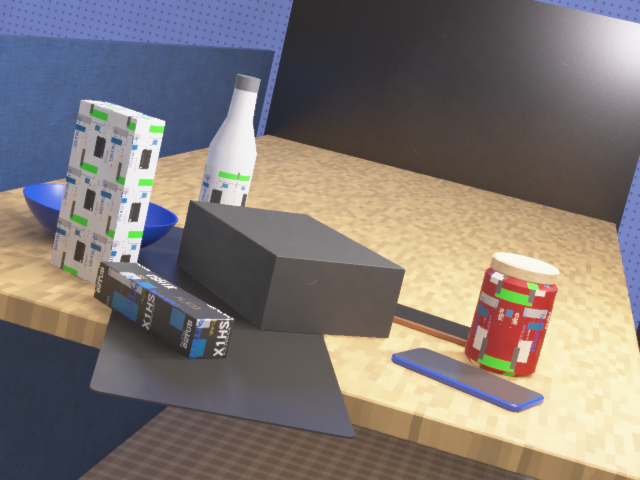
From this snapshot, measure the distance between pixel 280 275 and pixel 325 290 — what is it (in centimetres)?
5.9

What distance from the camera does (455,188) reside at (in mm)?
2755

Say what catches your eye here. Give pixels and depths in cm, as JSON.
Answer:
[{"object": "phone", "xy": [431, 324], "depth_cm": 139.2}]

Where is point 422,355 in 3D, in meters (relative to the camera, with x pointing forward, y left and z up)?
(1.251, -0.108, -0.122)

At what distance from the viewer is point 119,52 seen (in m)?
1.965

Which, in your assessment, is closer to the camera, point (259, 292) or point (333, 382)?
point (333, 382)

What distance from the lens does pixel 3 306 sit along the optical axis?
3.813 ft

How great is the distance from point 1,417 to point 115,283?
2.657 ft

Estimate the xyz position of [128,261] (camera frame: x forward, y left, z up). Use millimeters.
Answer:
(1261, 204, -23)

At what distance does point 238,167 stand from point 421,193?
1.115m

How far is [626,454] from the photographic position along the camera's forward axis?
1.108 m

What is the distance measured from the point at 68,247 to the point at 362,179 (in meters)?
1.325

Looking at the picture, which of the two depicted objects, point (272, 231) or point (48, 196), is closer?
point (272, 231)

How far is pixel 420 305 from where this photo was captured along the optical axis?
4.959 feet

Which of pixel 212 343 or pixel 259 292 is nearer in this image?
pixel 212 343

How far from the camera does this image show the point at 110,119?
4.046 ft

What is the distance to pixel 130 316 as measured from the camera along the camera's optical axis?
1154 millimetres

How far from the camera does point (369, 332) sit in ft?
4.250
